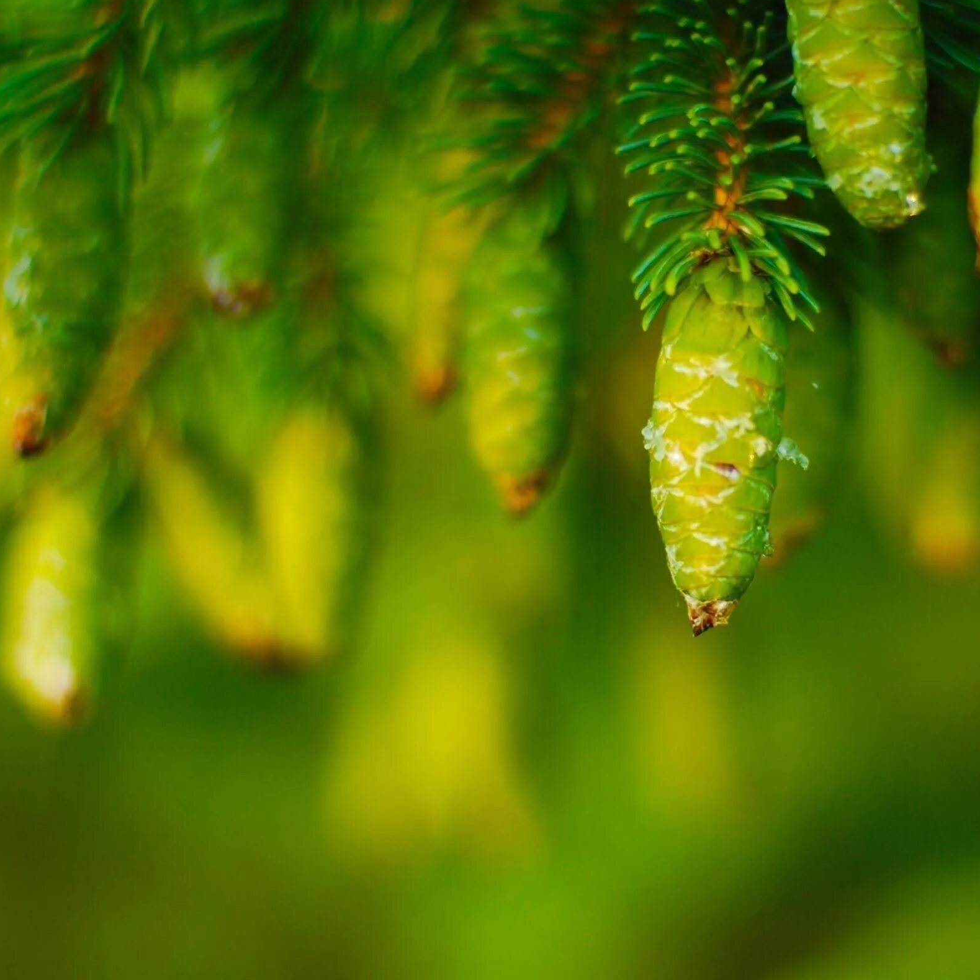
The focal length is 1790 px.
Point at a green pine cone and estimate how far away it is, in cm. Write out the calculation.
Location: (717, 437)
Edge pixels: (708, 627), (724, 259)
Apparent size = √((724 - 708)² + (627 - 259)²) = 368 px
Real size ≈ 5.5 cm
Distance from the camera = focal length × real size / apparent size = 1790 × 5.5 / 368 = 26.8 cm
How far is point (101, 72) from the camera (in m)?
0.323
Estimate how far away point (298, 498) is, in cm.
37.7
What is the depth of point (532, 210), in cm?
32.7
